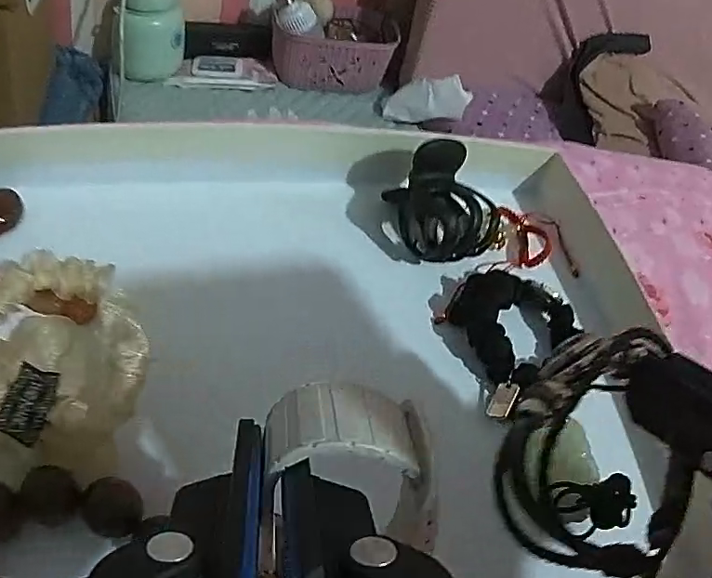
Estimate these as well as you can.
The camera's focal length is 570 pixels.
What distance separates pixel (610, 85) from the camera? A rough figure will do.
about 902 mm
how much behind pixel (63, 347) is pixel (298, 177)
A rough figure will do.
about 106 mm
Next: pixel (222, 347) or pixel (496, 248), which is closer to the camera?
pixel (222, 347)
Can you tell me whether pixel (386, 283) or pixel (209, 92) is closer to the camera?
pixel (386, 283)
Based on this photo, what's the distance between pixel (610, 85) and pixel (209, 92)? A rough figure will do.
about 680 mm
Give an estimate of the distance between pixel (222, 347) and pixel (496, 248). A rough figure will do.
about 148 mm
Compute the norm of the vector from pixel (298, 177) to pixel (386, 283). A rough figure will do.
about 68 mm
